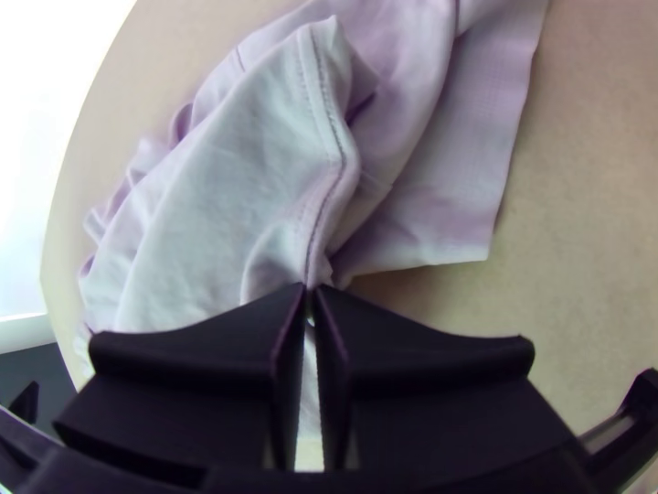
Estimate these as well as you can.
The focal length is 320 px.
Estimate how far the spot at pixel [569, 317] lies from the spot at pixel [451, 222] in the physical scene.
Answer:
7.2 centimetres
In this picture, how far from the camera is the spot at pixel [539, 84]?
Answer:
9.6 centimetres
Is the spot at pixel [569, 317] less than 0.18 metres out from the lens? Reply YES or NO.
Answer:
YES
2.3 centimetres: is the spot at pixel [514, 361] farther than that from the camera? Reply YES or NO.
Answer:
YES
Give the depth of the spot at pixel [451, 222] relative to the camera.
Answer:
11.5 centimetres
